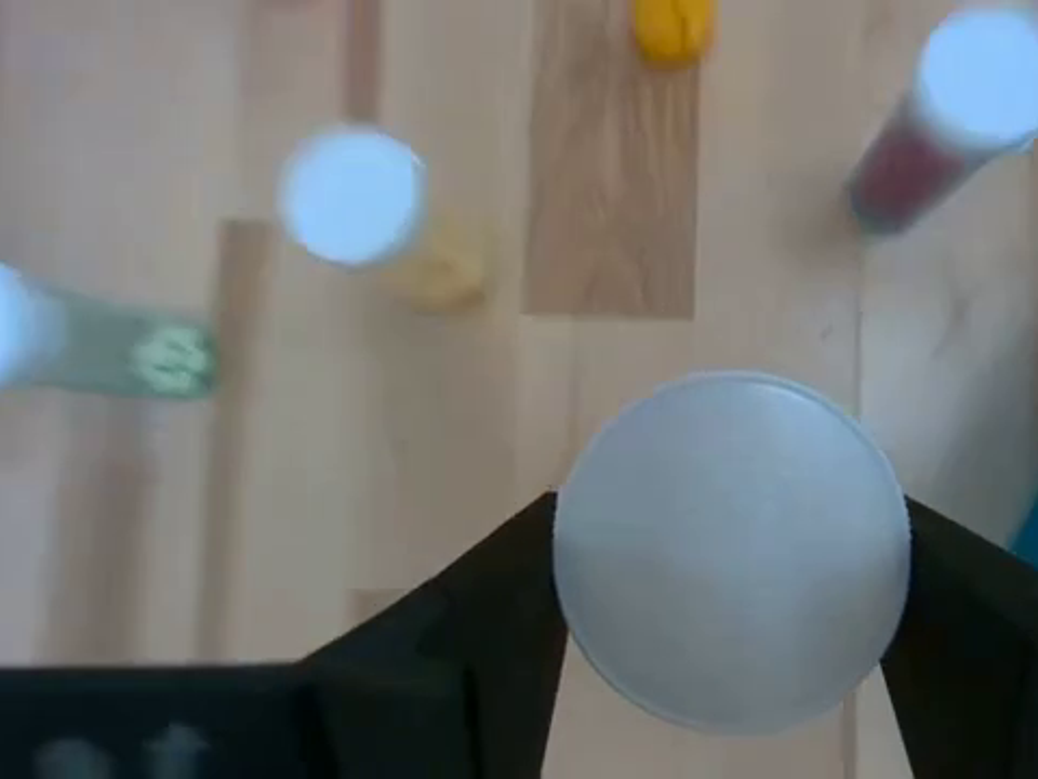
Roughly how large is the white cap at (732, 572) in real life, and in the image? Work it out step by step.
True size ≈ 4.6 cm
Opposite edges: (732, 373), (732, 732)
Size in pixels = 732 - 373 = 359 px
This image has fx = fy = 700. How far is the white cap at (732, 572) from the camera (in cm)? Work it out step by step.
Distance from the camera = focal length * true size / size in pixels = 700 * 4.6 / 359 = 9.0 cm
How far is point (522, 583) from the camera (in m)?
0.083
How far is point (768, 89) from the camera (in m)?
0.193
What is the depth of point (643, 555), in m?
0.091
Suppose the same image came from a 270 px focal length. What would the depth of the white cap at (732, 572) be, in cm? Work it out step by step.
Distance from the camera = focal length * true size / size in pixels = 270 * 4.6 / 359 = 3.5 cm
